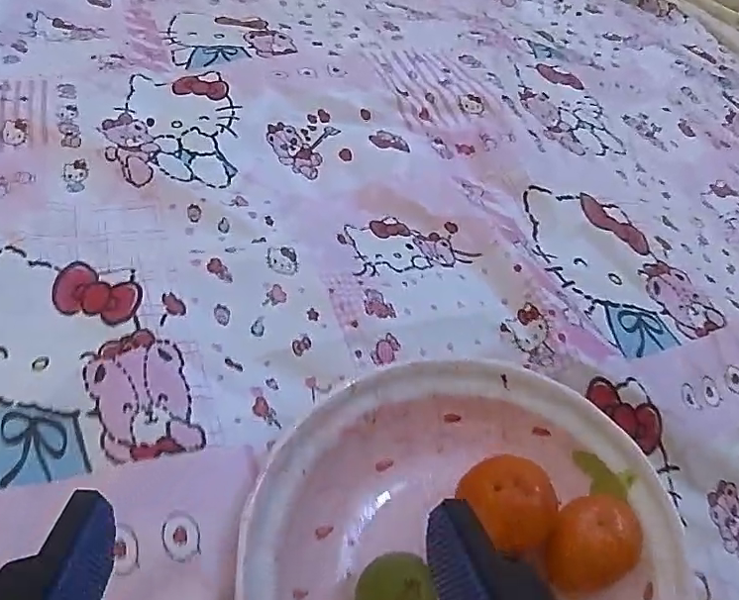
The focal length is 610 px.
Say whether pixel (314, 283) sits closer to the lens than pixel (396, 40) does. Yes
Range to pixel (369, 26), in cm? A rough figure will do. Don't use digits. Fifty-three centimetres
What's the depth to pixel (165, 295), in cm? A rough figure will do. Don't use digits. Twenty-eight centimetres
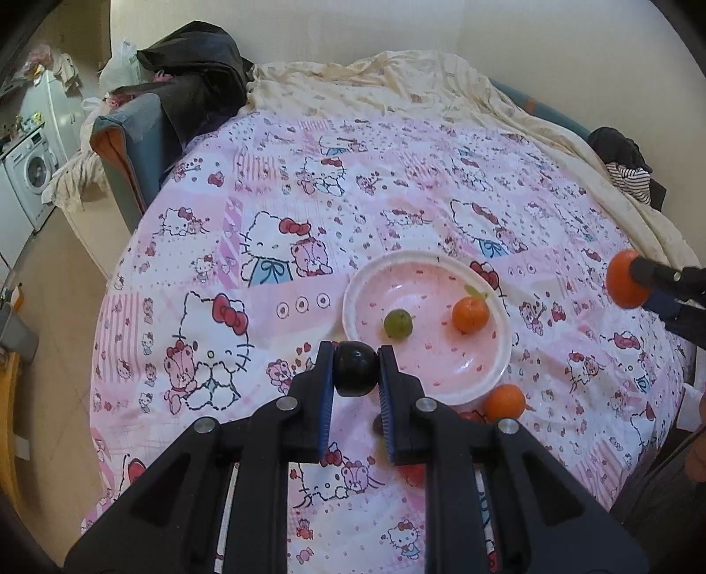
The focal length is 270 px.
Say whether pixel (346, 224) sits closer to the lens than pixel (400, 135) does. Yes
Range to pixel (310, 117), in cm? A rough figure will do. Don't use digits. Seventy-three centimetres
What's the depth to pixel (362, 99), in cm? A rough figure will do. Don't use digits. Eighty-eight centimetres
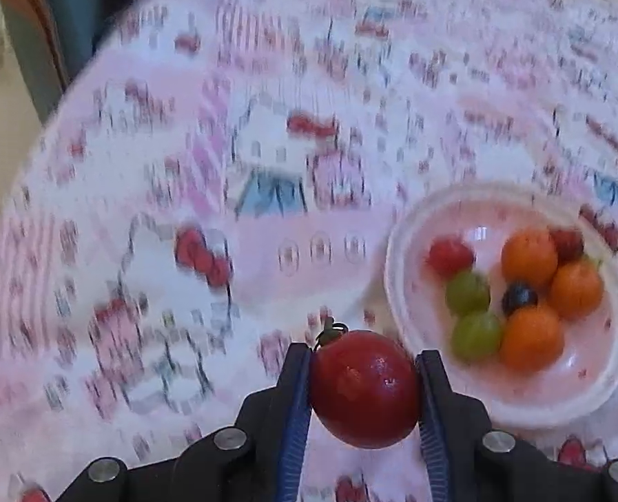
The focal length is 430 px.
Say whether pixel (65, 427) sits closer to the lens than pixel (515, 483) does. No
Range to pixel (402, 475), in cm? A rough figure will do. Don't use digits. Twenty-one centimetres
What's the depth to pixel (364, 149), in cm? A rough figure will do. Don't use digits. Thirty-four centimetres
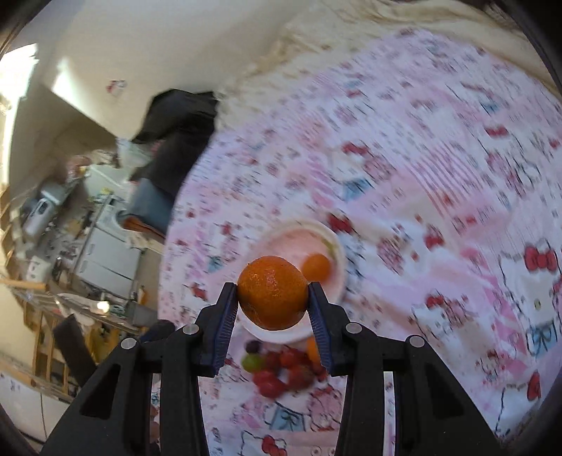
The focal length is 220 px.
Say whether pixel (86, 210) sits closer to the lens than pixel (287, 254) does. No
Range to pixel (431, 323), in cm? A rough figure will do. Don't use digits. Sixteen centimetres
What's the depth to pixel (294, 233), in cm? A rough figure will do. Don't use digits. Thirty-six centimetres
